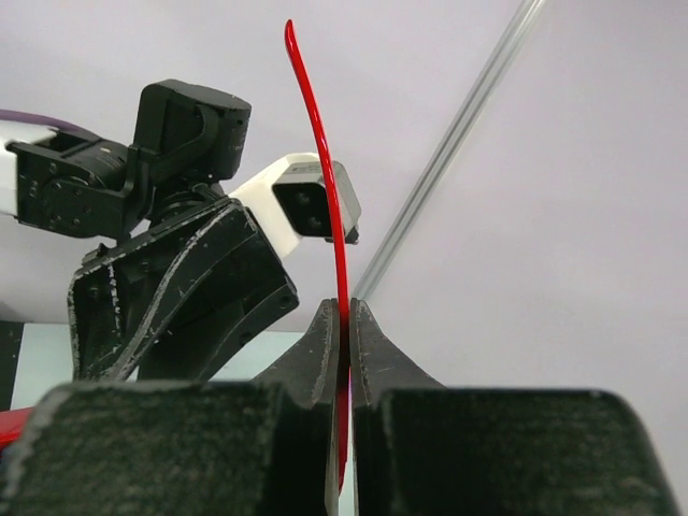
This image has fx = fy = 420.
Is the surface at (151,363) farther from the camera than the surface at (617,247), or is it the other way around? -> surface at (617,247)
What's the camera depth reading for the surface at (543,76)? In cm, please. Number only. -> 76.5
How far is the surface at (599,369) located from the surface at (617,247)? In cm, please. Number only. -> 18.9
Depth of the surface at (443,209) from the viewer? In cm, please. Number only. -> 93.1
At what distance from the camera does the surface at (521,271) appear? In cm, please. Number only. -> 76.4
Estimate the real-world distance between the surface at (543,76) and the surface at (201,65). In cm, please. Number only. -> 59.8
